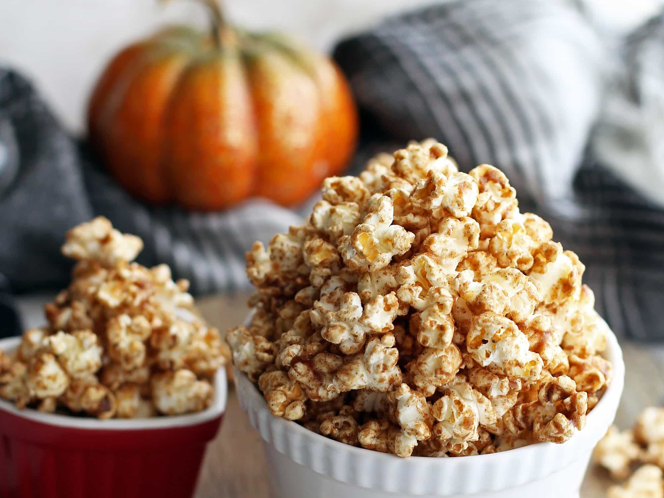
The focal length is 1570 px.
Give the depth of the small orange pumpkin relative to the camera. 0.785 m.
